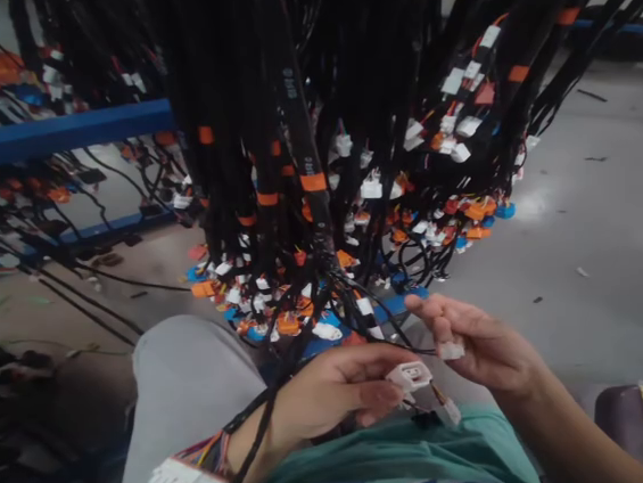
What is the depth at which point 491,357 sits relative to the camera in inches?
10.44

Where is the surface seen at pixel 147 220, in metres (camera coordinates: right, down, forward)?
(-0.453, -0.065, 1.010)

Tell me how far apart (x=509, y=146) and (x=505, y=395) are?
1.382 feet

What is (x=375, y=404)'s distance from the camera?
8.23 inches

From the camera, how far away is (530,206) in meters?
1.521

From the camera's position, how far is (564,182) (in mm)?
1605

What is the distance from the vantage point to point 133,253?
3.812ft

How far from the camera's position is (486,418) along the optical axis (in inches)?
14.11

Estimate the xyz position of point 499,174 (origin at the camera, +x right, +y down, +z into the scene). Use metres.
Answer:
(0.267, -0.129, 0.531)

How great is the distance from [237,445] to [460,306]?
0.694 ft

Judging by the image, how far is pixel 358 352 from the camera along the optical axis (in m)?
0.234

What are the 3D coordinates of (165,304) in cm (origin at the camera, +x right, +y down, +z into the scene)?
(-47.1, 25.9, 112.5)

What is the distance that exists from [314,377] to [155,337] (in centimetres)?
34.7

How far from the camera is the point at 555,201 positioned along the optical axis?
1525 millimetres

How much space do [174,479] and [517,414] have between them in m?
0.247

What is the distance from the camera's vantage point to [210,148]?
351 mm
